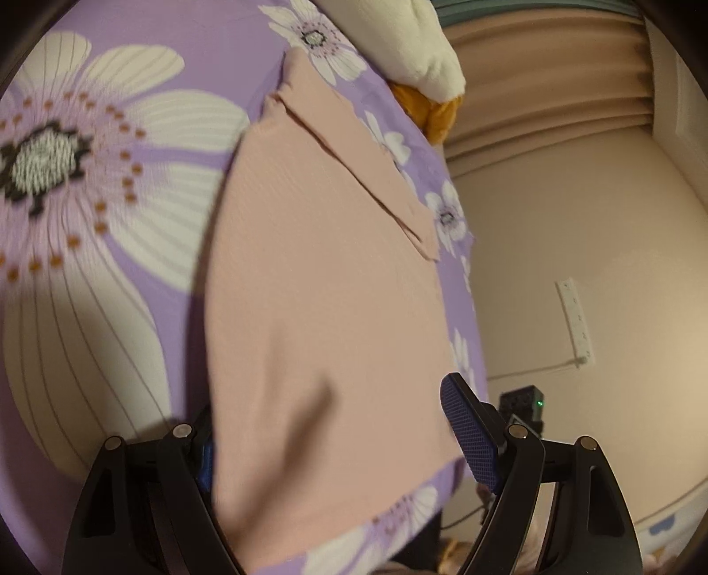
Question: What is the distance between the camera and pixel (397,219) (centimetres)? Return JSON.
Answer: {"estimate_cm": 36.2}

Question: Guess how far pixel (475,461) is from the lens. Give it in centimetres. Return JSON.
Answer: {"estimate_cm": 7.5}

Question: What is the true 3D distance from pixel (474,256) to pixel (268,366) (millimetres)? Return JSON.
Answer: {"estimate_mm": 1385}

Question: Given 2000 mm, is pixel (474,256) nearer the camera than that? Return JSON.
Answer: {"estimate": true}

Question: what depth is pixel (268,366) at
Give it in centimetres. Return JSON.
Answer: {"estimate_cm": 11.8}

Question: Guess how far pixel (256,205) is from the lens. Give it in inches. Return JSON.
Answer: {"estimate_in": 5.5}

